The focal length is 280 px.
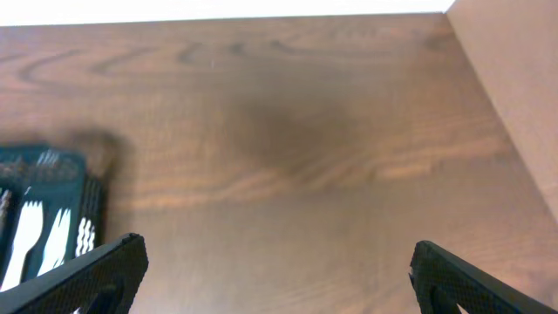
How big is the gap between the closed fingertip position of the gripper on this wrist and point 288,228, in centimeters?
30.8

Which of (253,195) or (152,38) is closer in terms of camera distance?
(253,195)

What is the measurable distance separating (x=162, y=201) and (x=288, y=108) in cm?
24.1

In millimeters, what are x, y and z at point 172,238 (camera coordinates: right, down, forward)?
(-138, 110, 373)

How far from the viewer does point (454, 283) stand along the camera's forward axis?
7.3cm

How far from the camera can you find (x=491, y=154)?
0.48m

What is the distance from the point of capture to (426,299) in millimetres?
87

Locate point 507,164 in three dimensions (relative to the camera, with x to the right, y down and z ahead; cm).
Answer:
(39.3, 1.5, 47.6)

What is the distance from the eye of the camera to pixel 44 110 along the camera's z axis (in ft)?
1.39

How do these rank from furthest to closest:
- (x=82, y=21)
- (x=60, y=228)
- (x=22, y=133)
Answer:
(x=82, y=21) → (x=22, y=133) → (x=60, y=228)

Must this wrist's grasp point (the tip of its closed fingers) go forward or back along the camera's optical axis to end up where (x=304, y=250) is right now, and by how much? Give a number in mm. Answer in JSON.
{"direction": "forward", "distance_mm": 291}

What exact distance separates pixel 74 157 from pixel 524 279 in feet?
2.06

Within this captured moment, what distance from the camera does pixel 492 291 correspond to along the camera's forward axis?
2.44 inches

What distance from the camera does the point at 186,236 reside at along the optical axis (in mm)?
376

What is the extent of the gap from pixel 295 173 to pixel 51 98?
0.39 m

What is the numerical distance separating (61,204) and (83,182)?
0.143 feet

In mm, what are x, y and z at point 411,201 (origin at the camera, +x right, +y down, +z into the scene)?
(207, 71, 430)

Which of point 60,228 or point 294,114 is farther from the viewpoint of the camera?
point 294,114

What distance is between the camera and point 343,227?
15.90 inches

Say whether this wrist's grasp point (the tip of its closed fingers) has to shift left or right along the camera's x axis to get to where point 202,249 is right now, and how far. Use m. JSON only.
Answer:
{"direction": "left", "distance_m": 0.097}

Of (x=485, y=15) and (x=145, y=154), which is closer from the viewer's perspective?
(x=145, y=154)

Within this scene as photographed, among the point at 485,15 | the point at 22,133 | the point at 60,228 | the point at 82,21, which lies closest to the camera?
the point at 60,228

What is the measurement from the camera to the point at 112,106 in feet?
1.44

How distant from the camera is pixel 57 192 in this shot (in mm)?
374

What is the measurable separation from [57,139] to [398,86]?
1.847 feet

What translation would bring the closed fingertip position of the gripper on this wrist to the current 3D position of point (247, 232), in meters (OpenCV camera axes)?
(-0.040, 0.070, 0.292)

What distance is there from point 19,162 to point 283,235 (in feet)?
1.11
